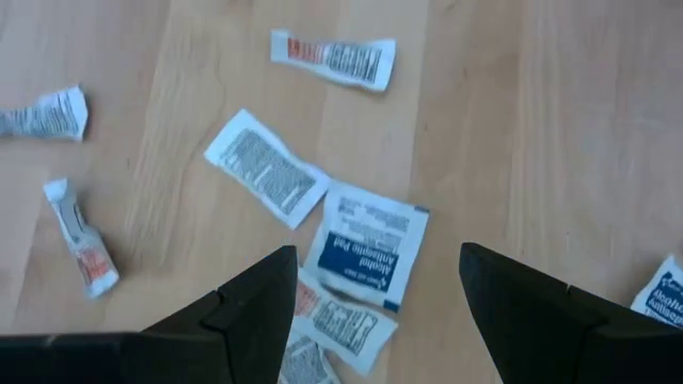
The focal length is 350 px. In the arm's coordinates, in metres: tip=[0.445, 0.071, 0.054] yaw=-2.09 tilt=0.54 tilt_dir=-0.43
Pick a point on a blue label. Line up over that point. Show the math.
Blue label: at (366, 265)
Where the gripper would land: (373, 257)
Offset right in the image ≈ -0.003 m
Offset up in the image ≈ -0.003 m
Image right, in the arm's axes = (cos(yaw), sin(yaw)) = (cos(-2.09), sin(-2.09)) = (-0.496, -0.868)
Image up, in the arm's axes = (-sin(yaw), cos(yaw)) = (0.868, -0.496)
Move = offset right · image right + offset up · image up = -0.003 · (-0.496, -0.868) + (-0.003) · (0.868, -0.496) = (-0.001, 0.004) m
New position = tip + move = (0.445, 0.071) + (-0.001, 0.004) = (0.444, 0.075) m
Distance to move = √((-0.001)² + 0.004²) = 0.004 m
Already lined up (within 0.02 m)? 0.004 < 0.02, so yes
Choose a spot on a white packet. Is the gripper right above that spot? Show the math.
White packet: at (352, 63)
Where the gripper would land: (373, 257)
Offset right in the image ≈ -0.008 m
Offset up in the image ≈ 0.097 m
Image right, in the arm's axes = (cos(yaw), sin(yaw)) = (cos(-2.09), sin(-2.09)) = (-0.496, -0.868)
Image up, in the arm's axes = (-sin(yaw), cos(yaw)) = (0.868, -0.496)
Move = offset right · image right + offset up · image up = -0.008 · (-0.496, -0.868) + 0.097 · (0.868, -0.496) = (0.088, -0.041) m
New position = tip + move = (0.445, 0.071) + (0.088, -0.041) = (0.533, 0.030) m
Distance to move = √(0.088² + (-0.041)²) = 0.097 m
Lined up (within 0.02 m)? 0.097 ≥ 0.02, so no
